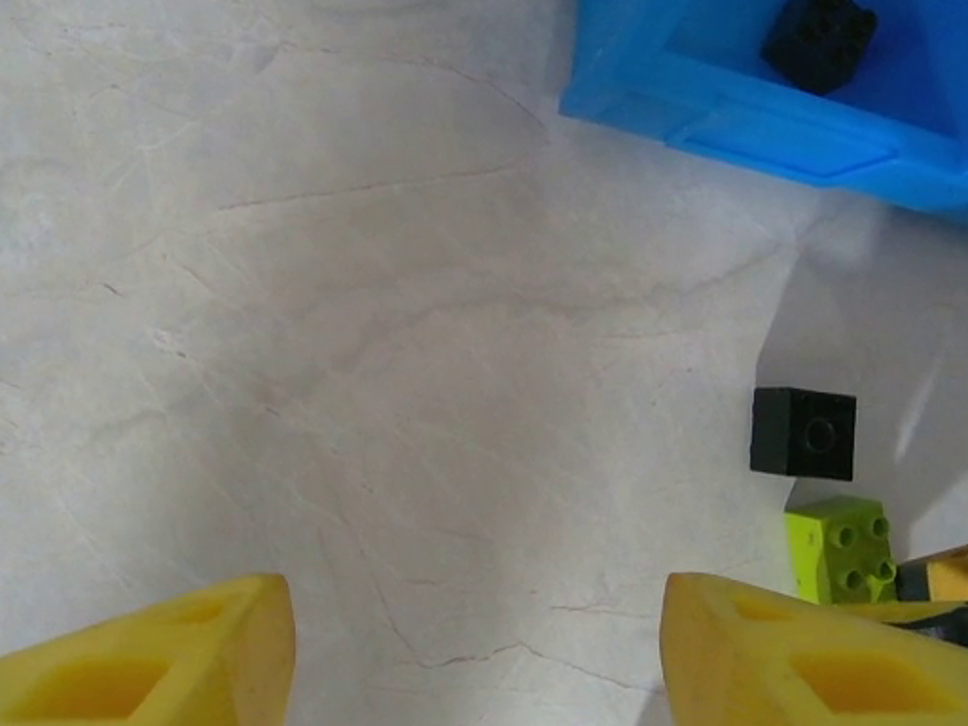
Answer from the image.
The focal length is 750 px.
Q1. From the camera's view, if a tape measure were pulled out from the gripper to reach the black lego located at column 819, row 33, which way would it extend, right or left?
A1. right

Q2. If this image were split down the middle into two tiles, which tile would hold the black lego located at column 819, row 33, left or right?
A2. right

